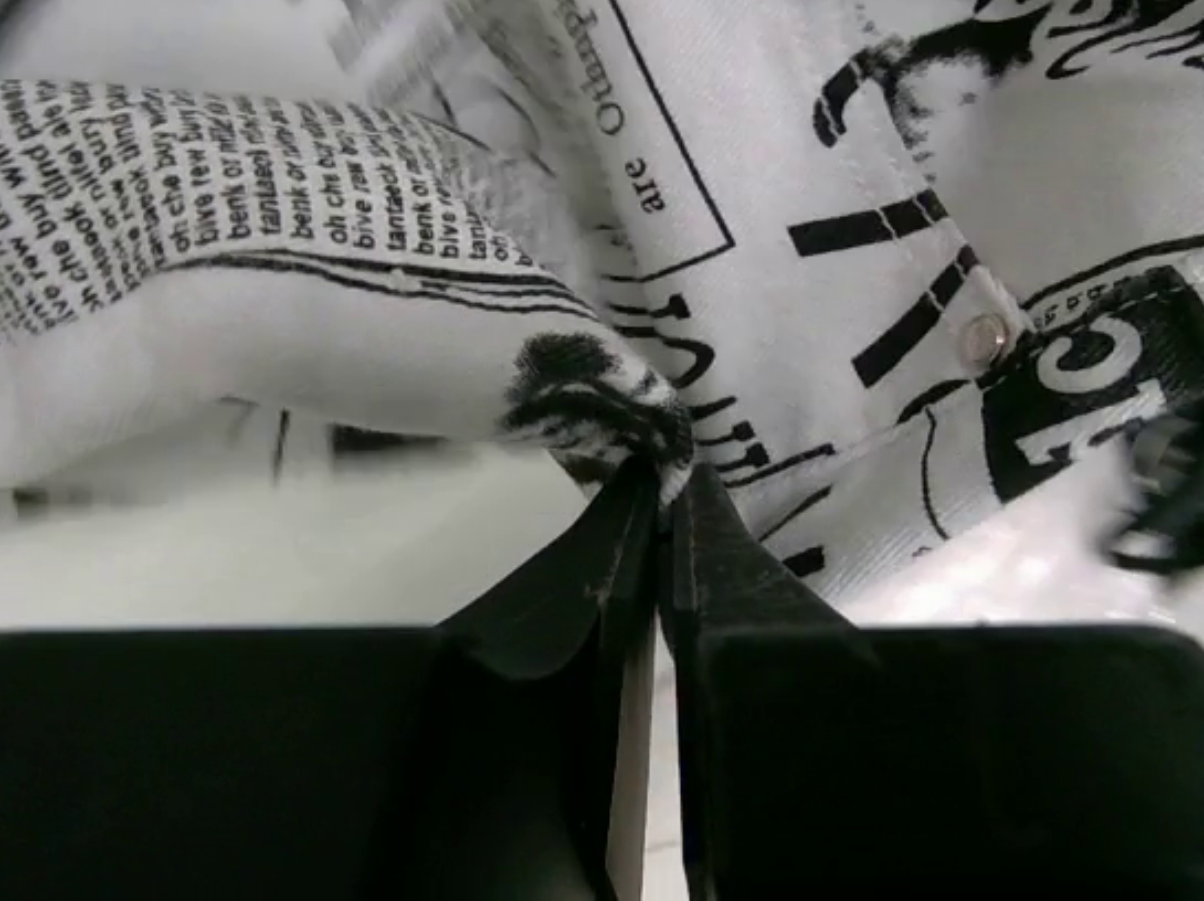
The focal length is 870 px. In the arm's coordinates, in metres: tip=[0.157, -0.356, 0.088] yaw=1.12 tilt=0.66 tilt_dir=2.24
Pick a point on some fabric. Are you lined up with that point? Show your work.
Fabric: at (774, 118)
Where the gripper would land if lowered vertically: (583, 362)
Gap right in the picture ≈ 0.031 m
Gap up in the picture ≈ 0.060 m
Picture right, in the arm's axes = (cos(yaw), sin(yaw)) = (cos(1.12), sin(1.12)) = (0.436, 0.900)
Picture up, in the arm's axes = (-sin(yaw), cos(yaw)) = (-0.900, 0.436)
Move = gap right × picture right + gap up × picture up = 0.031 × (0.436, 0.900) + 0.060 × (-0.900, 0.436) = (-0.040, 0.054) m
New position = tip + move = (0.157, -0.356) + (-0.040, 0.054) = (0.117, -0.302) m
Distance to move = √((-0.040)² + 0.054²) = 0.067 m
Lined up (within 0.02 m)? 0.067 ≥ 0.02, so no
